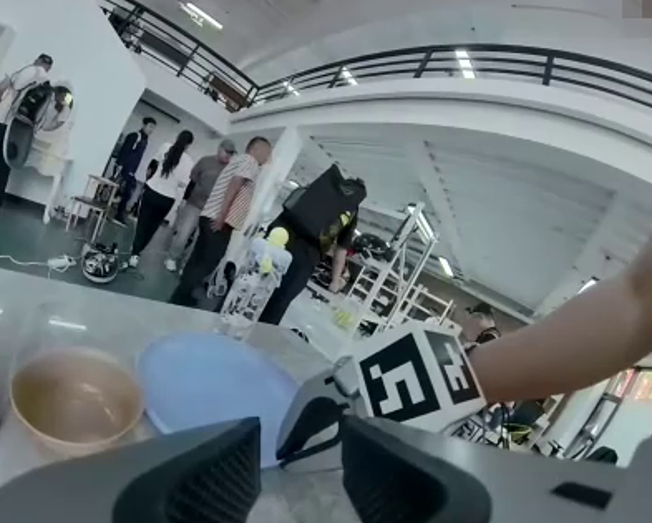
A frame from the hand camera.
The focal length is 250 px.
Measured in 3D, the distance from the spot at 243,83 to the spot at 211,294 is 5.8 m.
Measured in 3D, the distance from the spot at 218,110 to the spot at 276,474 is 5.7 m.
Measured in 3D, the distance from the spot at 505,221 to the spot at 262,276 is 3.7 m.
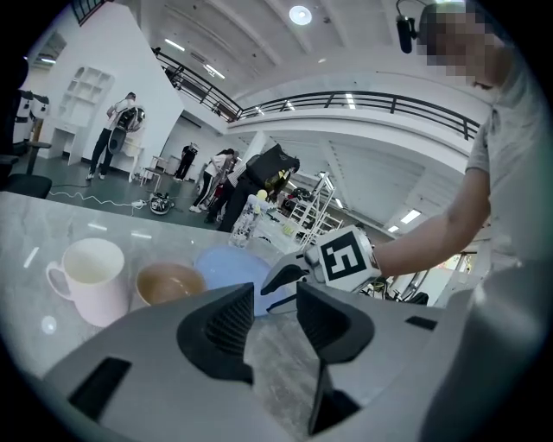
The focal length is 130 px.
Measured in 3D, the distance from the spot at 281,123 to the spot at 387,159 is 2.3 m.
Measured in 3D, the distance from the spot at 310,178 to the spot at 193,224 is 2.1 m.
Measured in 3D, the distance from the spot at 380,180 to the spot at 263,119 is 3.3 m.
